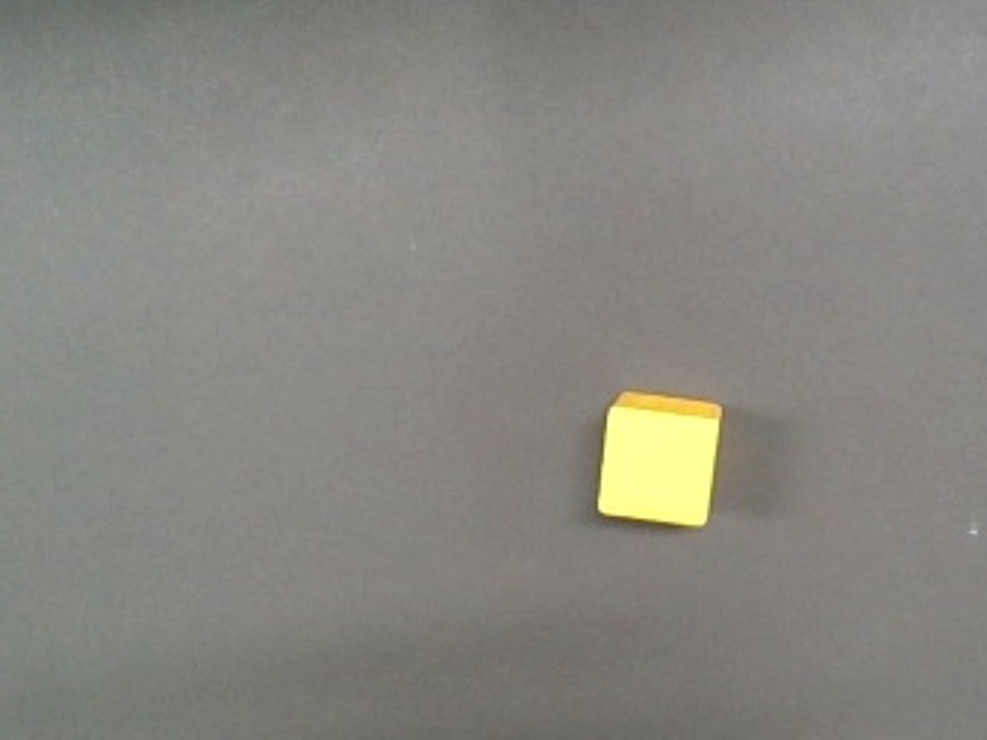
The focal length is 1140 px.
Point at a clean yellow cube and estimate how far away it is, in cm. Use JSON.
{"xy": [661, 440], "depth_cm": 51.6}
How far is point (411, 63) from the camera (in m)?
0.550
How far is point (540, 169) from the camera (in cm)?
55.3
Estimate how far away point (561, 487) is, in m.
0.577
